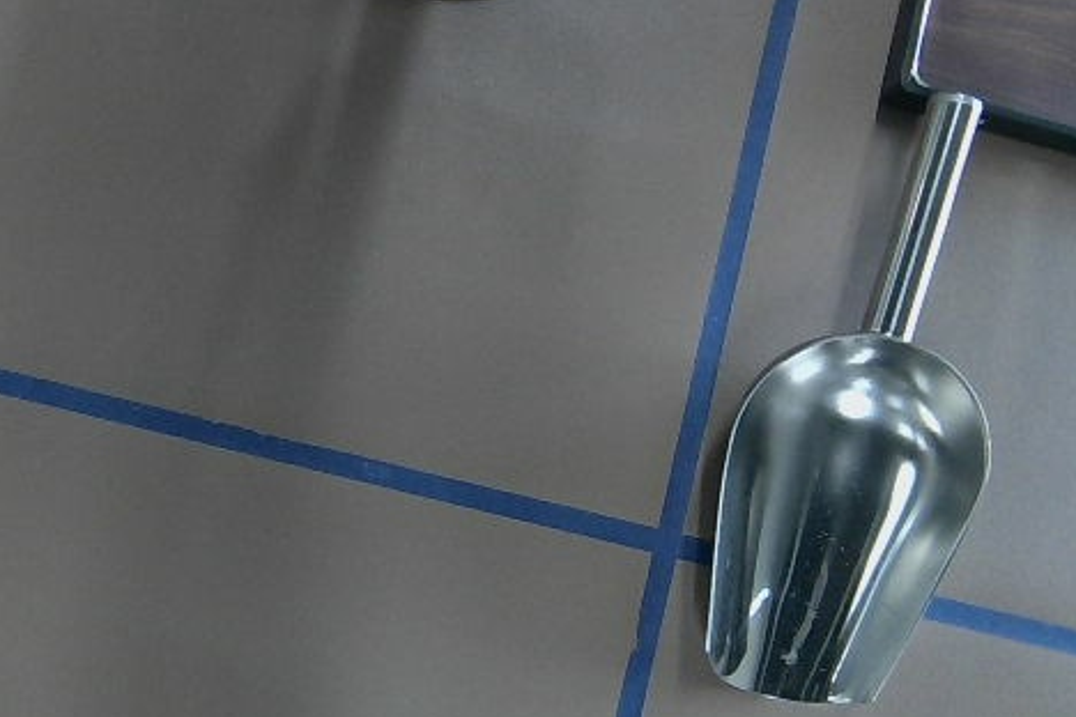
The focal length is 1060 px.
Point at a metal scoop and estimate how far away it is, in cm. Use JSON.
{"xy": [861, 440], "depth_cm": 40.6}
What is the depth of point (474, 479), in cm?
43.2
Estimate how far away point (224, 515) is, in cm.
42.5
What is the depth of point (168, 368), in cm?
42.9
